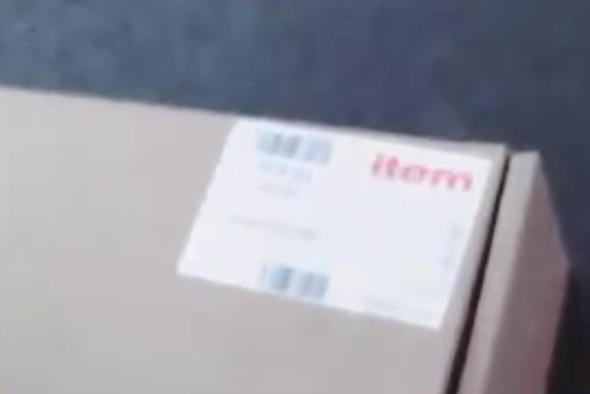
Q1. Which would take more wrapping paper to cover completely, the box at (226, 377) or the white label at (335, 215)?
A1. the box

Q2. If the robot must push one through a tight opening, which is the safer choice, the white label at (335, 215) or the box at (226, 377)?
A2. the white label

